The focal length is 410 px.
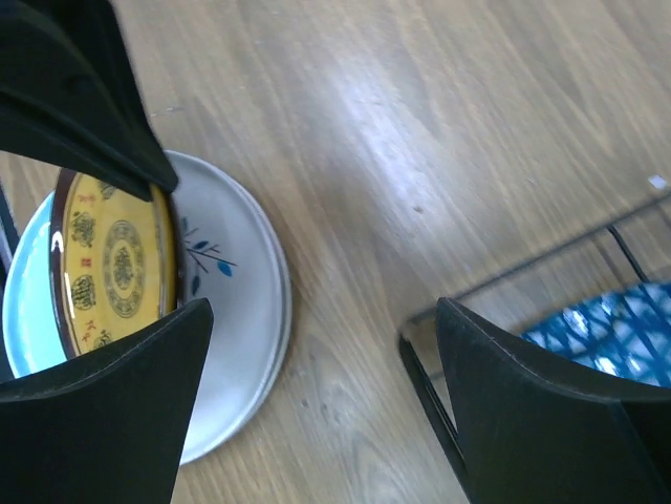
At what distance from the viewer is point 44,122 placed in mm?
127

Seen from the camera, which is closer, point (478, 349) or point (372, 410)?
point (478, 349)

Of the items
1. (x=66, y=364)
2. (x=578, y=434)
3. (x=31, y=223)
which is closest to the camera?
(x=578, y=434)

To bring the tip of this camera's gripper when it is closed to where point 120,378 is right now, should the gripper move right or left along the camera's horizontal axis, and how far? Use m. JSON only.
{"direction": "left", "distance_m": 0.041}

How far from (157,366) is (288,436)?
179mm

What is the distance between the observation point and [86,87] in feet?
0.40

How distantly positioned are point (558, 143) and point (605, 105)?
0.110ft

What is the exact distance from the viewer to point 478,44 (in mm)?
257

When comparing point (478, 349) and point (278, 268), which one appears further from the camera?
point (278, 268)

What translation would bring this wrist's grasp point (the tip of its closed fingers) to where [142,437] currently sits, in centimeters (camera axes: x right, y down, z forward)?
(-4.1, 2.4, -5.1)

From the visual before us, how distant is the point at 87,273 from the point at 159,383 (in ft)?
0.57

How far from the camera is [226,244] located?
0.867ft

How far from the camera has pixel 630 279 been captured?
0.23 m

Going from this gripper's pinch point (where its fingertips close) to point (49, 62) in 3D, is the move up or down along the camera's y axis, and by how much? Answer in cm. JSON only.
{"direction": "up", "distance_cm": 6.8}

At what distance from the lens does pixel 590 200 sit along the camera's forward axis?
235 millimetres

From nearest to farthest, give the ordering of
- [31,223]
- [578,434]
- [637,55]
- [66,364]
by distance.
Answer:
[578,434]
[66,364]
[637,55]
[31,223]

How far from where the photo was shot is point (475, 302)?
0.24 metres

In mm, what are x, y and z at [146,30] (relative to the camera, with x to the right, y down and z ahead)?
(-148, -171, 313)

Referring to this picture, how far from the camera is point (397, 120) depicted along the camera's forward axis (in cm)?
26.4

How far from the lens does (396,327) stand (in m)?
0.25

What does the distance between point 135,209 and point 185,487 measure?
0.19 m

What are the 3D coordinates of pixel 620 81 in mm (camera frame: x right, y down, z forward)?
(164, -101, 237)

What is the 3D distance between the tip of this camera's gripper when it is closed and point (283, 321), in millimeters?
110

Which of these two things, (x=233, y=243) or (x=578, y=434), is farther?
(x=233, y=243)

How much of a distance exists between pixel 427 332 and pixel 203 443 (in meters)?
0.15

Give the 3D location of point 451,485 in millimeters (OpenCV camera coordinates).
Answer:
(66, 135, 239)

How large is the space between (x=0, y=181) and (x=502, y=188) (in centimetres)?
38.5
